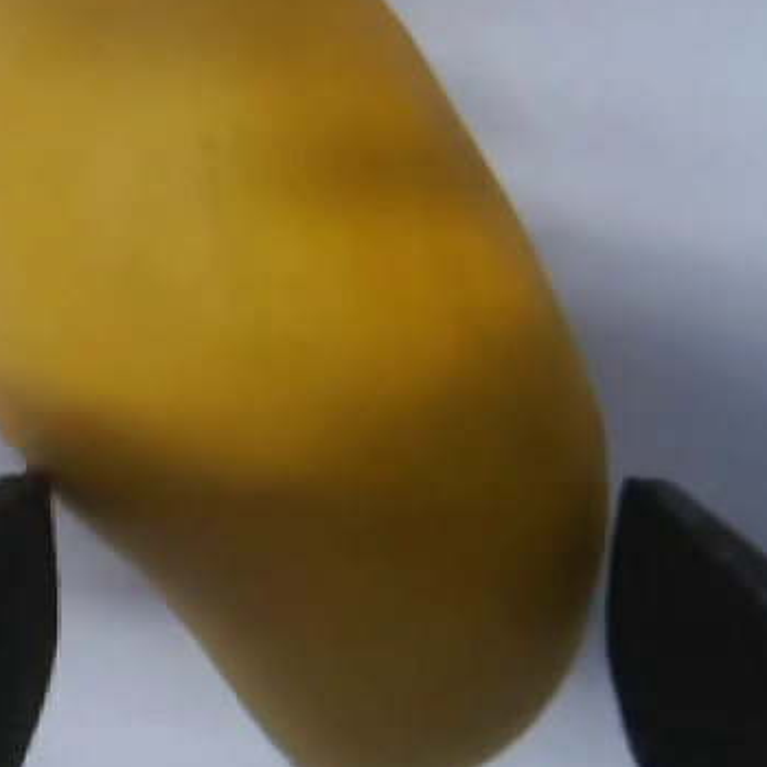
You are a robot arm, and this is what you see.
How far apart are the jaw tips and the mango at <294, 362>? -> 1.4in.
